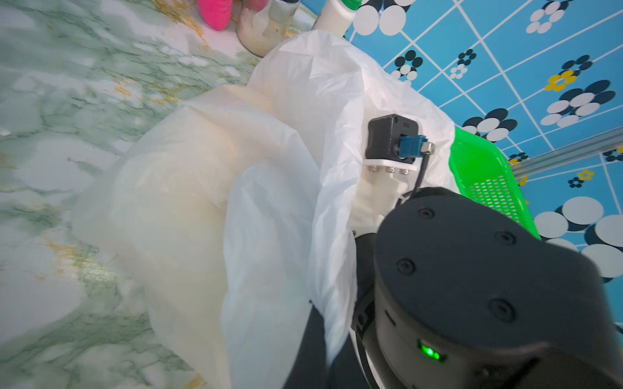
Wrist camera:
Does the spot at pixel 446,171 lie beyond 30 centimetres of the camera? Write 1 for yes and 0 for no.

0

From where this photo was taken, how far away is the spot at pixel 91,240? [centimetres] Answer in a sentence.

The spot at pixel 91,240 lies at roughly 16.6 centimetres from the camera.

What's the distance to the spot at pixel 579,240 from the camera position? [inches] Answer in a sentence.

Along the camera's viewing axis, the spot at pixel 579,240 is 24.0 inches out.

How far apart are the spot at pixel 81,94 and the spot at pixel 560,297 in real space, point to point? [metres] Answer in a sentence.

The 3D distance between the spot at pixel 81,94 and the spot at pixel 560,297 comes to 0.332 metres.

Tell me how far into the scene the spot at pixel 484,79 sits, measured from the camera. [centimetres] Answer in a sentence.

The spot at pixel 484,79 is at a depth of 55.1 centimetres.

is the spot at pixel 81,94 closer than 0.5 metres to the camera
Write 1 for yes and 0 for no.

1

